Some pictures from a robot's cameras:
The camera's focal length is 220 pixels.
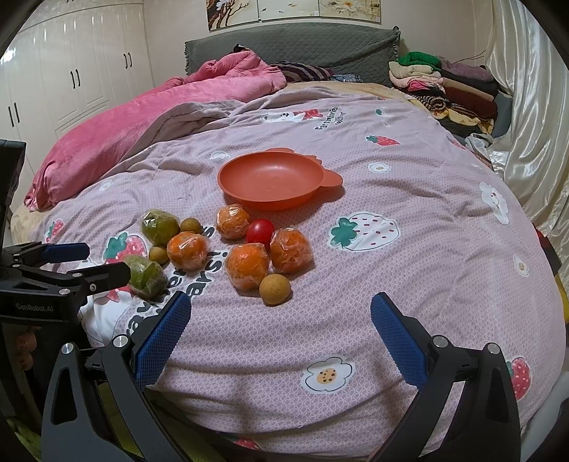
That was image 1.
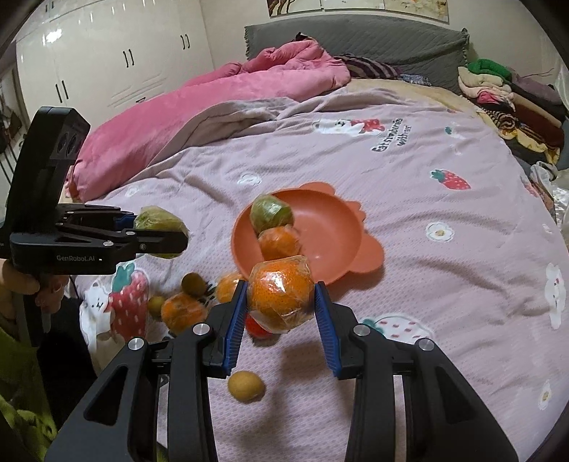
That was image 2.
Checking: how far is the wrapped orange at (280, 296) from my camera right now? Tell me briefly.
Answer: Roughly 10.1cm from the viewpoint.
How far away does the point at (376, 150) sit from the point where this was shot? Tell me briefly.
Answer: About 35.9cm from the camera.
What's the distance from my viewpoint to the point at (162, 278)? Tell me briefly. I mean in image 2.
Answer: About 22.4cm.
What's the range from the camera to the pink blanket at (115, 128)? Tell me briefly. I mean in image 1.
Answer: Somewhere near 38.5cm.
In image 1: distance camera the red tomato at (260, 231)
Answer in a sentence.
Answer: It's roughly 21.5cm from the lens.
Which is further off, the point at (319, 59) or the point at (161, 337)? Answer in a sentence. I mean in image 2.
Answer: The point at (319, 59) is the farther one.
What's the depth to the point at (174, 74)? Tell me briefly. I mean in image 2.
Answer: Maybe 183.3cm.
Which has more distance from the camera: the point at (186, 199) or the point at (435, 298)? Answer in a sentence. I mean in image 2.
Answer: The farther one is the point at (186, 199).
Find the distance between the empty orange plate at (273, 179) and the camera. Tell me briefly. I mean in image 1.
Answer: Somewhere near 30.2cm.
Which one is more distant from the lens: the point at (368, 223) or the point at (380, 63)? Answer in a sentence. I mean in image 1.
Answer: The point at (380, 63) is further away.
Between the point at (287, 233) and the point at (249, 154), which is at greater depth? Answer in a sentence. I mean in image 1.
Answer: The point at (249, 154) is the farther one.
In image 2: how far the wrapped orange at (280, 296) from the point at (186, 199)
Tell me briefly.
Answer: Approximately 28.6cm.
